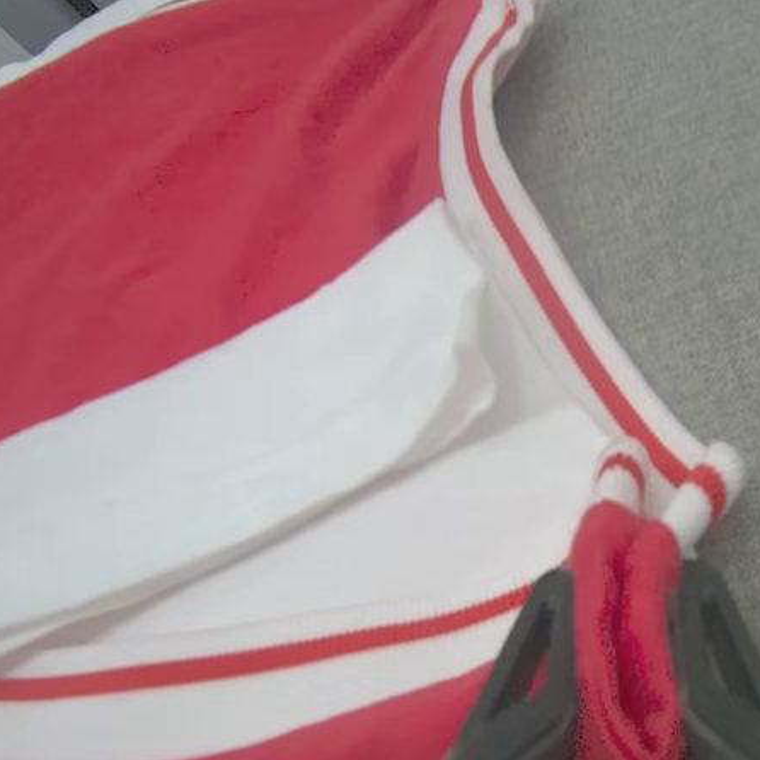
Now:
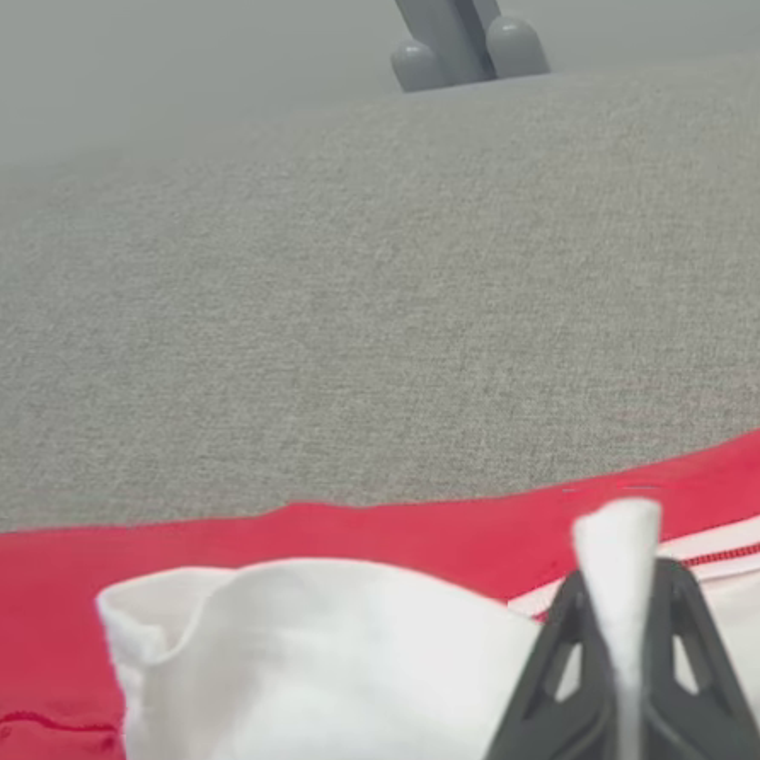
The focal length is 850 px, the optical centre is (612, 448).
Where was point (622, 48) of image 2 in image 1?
hidden
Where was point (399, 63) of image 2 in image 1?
hidden
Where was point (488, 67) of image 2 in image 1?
hidden
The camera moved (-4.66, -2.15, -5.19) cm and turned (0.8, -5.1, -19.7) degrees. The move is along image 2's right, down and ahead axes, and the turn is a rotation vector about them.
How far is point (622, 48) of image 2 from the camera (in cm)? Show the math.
Same point in image 1: hidden, so can't triangulate
Depth by eye ~ 62.0 cm
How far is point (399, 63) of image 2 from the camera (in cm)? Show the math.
Same point in image 1: hidden, so can't triangulate
Depth by eye ~ 65.4 cm
